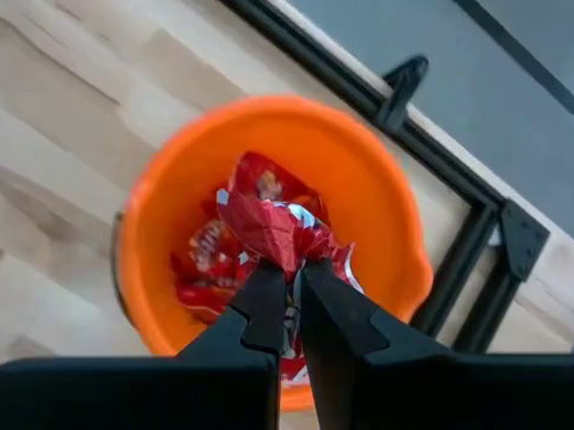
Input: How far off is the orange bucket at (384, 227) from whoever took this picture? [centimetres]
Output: Roughly 24.7 centimetres.
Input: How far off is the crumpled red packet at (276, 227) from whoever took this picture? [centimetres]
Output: Roughly 11.0 centimetres.
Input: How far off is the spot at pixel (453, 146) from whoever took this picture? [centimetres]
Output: Roughly 40.1 centimetres.
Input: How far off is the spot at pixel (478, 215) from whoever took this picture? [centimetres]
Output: Roughly 38.9 centimetres.
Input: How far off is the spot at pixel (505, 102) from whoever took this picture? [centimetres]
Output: Roughly 150.8 centimetres.
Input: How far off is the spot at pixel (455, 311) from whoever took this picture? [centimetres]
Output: Roughly 38.9 centimetres.
